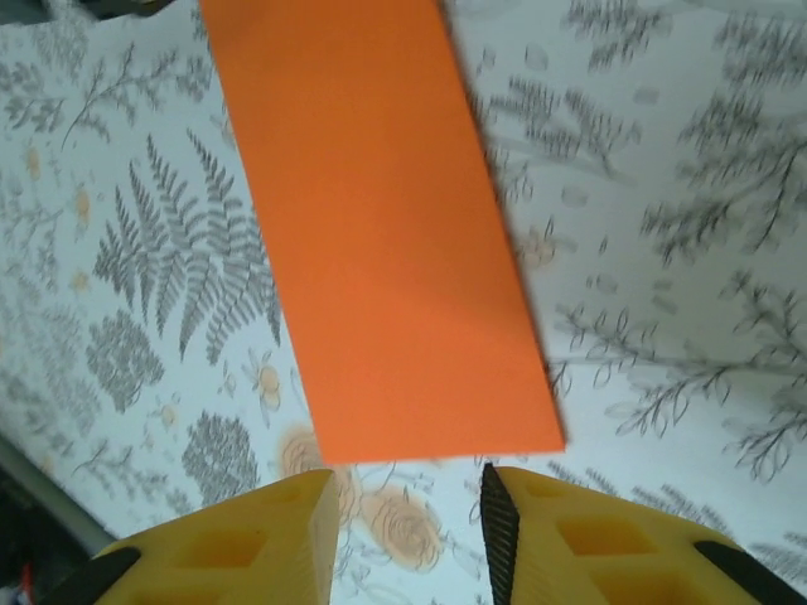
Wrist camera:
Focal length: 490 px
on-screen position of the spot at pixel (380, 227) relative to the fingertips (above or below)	Above.
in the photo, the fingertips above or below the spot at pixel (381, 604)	Above.
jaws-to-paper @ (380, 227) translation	Left: 0.4 in / up: 1.0 in / forward: 3.3 in.
